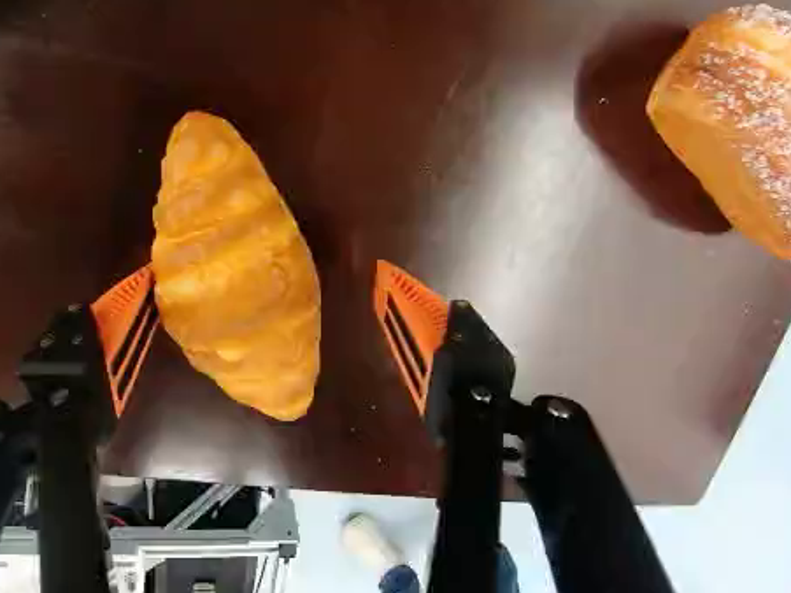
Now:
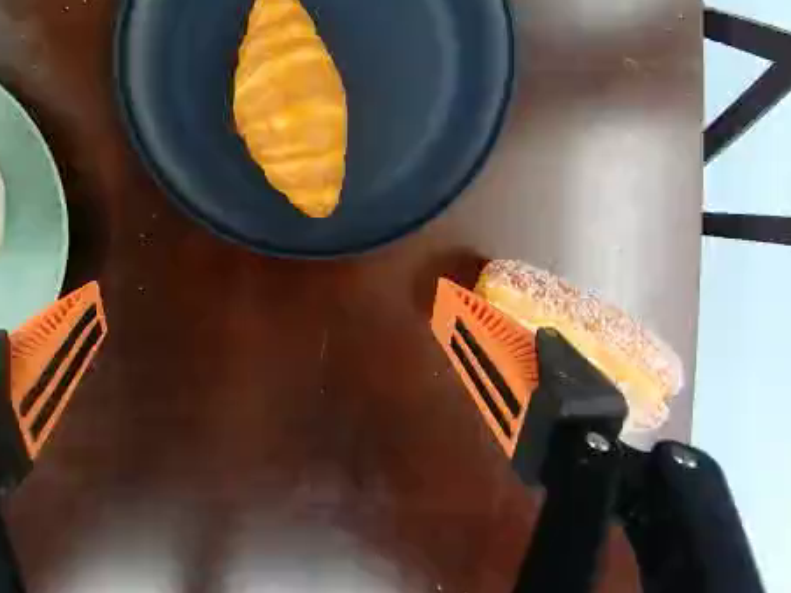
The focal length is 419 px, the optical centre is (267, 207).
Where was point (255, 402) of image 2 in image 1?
[331, 164]
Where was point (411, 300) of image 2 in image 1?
[587, 56]
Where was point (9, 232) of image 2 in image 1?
out of view
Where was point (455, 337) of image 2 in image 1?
on the gripper
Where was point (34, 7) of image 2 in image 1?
out of view
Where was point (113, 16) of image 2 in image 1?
out of view
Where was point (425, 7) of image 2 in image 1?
out of view
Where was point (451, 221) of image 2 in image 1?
out of view
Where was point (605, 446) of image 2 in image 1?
on the gripper
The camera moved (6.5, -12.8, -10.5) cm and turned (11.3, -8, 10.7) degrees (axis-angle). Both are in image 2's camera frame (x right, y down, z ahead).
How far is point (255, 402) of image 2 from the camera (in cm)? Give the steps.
Match in image 1: (331, 164)
Lens distortion: small
Corrected for the turn = (331, 164) rotated by (-11.3, 8, -10.7) degrees = (390, 229)
Disparity in y = 229 - 402 = -173 px
Pixels from centre = 229 - 207 = 22 px
Depth = (focal length * move down - pixels from centre * move ahead) / disparity = (419 * (-12.8) - 22 * (-10.5)) / (-173) = (-5363.2 - (-231)) / (-173) = -5132.2 / (-173) = 29.7 cm
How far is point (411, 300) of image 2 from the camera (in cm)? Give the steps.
Match in image 1: (587, 56)
Lens distortion: small
Corrected for the turn = (587, 56) rotated by (-11.3, 8, -10.7) degrees = (635, 68)
Disparity in y = 68 - 300 = -232 px
Pixels from centre = 68 - 207 = -139 px
Depth = (focal length * move down - pixels from centre * move ahead) / disparity = (419 * (-12.8) - (-139) * (-10.5)) / (-232) = (-5363.2 - 1459.5) / (-232) = -6822.7 / (-232) = 29.4 cm
